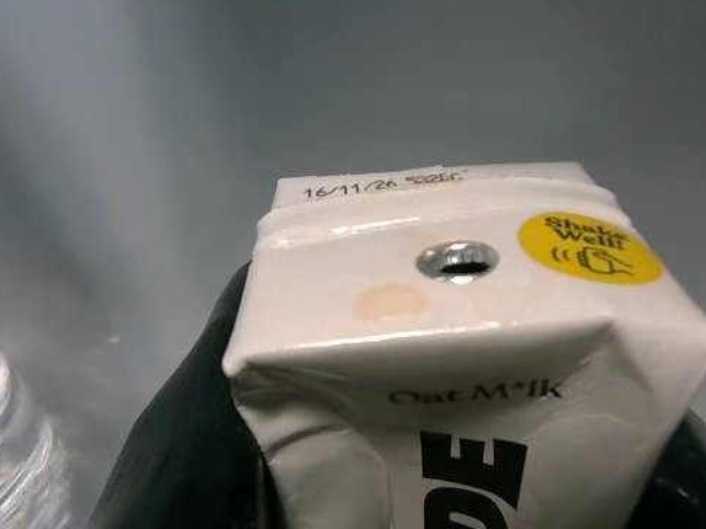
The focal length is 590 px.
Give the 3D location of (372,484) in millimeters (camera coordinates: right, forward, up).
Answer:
(2, 63, -23)

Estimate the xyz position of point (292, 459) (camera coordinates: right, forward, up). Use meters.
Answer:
(-0.006, 0.062, -0.020)

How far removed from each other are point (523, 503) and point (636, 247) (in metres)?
0.029

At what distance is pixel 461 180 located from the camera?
0.074 metres

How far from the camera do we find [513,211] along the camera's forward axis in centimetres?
6.7

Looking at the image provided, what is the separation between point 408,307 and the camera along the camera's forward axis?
5.7 cm

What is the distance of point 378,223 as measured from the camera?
6.9cm

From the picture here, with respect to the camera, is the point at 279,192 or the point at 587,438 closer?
the point at 587,438

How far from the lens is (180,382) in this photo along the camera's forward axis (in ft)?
0.211

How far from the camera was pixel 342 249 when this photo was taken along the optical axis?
0.066 meters

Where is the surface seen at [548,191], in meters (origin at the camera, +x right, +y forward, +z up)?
(0.023, 0.071, 0.009)

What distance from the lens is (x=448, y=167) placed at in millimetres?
78

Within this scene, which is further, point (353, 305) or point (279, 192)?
point (279, 192)

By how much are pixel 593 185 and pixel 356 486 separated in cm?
4.6

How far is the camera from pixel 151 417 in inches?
2.43

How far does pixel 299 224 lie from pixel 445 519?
37 millimetres

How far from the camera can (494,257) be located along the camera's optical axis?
6.2 centimetres

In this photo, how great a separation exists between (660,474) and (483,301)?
0.079ft

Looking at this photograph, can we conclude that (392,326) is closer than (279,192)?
Yes

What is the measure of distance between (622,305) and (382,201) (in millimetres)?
30
